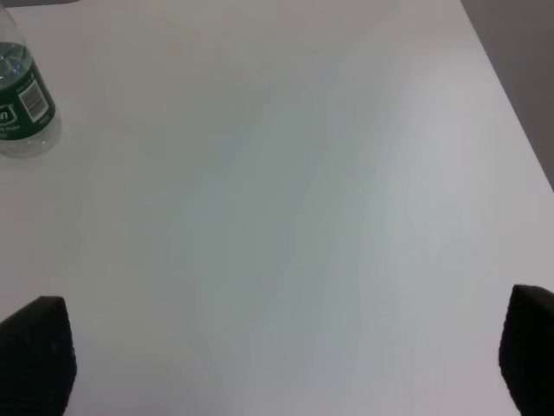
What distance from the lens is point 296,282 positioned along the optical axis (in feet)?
1.25

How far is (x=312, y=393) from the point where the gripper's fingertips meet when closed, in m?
0.23

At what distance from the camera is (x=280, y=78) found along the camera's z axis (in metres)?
0.51

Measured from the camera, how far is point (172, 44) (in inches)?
21.40

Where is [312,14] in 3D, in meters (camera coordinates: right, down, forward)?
(0.042, -0.216, 0.577)

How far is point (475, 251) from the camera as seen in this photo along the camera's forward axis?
1.307 ft

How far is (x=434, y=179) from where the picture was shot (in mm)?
440

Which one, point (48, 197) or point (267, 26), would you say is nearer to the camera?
point (48, 197)

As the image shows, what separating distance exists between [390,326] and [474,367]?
58mm

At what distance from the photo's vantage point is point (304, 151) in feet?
1.50

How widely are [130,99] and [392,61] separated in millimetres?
262

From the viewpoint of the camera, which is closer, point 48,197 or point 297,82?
point 48,197

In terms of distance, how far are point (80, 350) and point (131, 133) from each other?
200 millimetres

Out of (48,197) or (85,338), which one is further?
(48,197)

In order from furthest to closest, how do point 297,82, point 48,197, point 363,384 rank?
1. point 297,82
2. point 48,197
3. point 363,384

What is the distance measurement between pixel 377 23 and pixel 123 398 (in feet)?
1.47

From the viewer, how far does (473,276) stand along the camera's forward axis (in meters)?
0.39

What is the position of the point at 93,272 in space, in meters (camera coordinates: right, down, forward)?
(-0.133, 0.045, 0.384)

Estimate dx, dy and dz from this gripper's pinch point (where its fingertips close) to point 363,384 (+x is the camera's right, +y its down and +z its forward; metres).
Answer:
(0.052, 0.080, 0.217)

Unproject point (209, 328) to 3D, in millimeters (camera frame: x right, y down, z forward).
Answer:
(-44, 80, 358)

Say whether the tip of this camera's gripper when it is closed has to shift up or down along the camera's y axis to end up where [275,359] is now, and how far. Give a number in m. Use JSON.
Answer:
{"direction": "down", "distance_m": 0.067}

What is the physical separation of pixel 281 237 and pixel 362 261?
6.4cm

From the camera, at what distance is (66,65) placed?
1.717 feet

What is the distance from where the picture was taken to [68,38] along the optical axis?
0.55 m

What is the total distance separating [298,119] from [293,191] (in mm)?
85

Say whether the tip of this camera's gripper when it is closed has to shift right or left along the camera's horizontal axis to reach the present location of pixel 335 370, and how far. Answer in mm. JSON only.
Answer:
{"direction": "right", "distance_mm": 35}

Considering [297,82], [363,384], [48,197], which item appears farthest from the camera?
[297,82]
